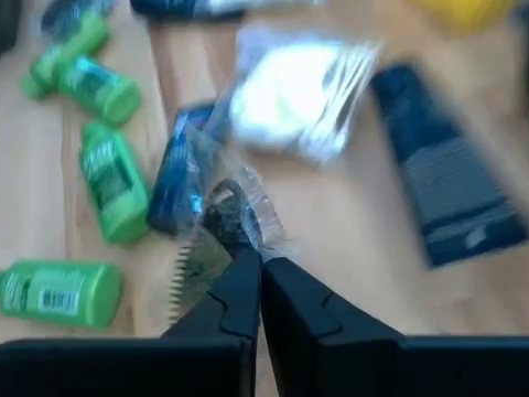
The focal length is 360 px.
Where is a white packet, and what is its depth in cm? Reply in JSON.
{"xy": [298, 94], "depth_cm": 19.9}
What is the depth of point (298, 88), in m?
0.20
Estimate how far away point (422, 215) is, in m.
0.16
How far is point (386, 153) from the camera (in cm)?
19.3
